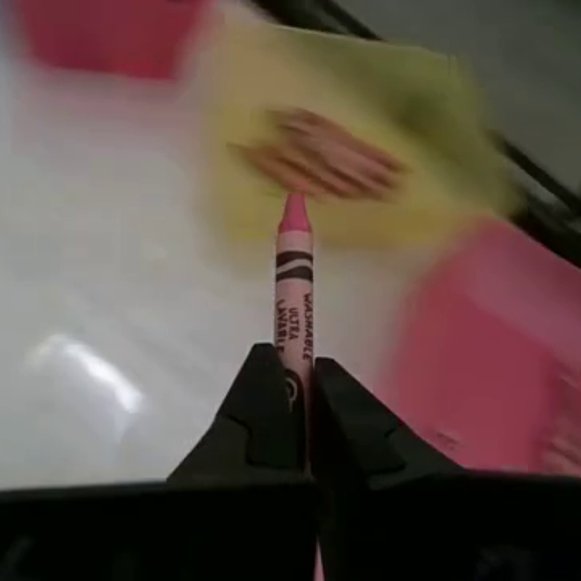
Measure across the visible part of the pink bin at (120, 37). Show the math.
Actual size ≈ 10.0 cm
Edges: (25, 39), (186, 39)
Size in the image = 186 − 25 = 161 px
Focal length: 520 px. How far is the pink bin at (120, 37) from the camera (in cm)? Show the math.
Distance from the camera = focal length × actual size / size in the image = 520 × 10.0 / 161 = 32.3 cm
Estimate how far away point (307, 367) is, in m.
0.096
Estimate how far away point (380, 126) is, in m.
0.387
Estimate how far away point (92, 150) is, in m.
0.308
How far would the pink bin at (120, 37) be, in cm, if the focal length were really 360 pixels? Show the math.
Distance from the camera = focal length × actual size / size in the image = 360 × 10.0 / 161 = 22.4 cm
